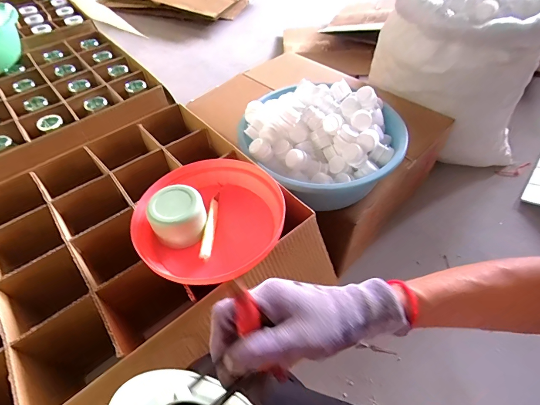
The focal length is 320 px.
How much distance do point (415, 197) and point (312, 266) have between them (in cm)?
114.0

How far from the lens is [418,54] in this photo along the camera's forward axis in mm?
1035

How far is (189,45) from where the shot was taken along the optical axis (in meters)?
2.101

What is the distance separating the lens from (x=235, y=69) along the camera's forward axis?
1.815m

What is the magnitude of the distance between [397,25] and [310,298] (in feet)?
3.753

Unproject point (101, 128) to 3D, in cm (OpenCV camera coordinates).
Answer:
(-43.0, -18.8, 81.2)

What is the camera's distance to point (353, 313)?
249 mm

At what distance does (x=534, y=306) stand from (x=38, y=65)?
4.264 ft

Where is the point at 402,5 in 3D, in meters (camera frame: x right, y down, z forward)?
(0.423, -0.632, 1.018)

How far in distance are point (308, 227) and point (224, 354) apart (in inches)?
13.01

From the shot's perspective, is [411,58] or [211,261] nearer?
[211,261]

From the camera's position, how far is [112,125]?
0.823 meters

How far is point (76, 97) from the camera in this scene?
0.874 metres

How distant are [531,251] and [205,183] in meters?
1.644

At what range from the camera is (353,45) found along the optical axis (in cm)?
205.5

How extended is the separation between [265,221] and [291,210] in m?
0.068

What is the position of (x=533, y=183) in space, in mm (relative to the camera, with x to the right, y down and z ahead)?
(1314, -94, 1586)

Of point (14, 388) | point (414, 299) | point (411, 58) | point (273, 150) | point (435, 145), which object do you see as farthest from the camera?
point (435, 145)

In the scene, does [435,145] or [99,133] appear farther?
[435,145]

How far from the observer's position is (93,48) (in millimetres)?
1056

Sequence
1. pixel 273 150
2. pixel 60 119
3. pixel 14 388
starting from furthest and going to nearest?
1. pixel 60 119
2. pixel 273 150
3. pixel 14 388

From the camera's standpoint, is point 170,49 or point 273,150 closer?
point 273,150

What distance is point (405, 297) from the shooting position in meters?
0.262
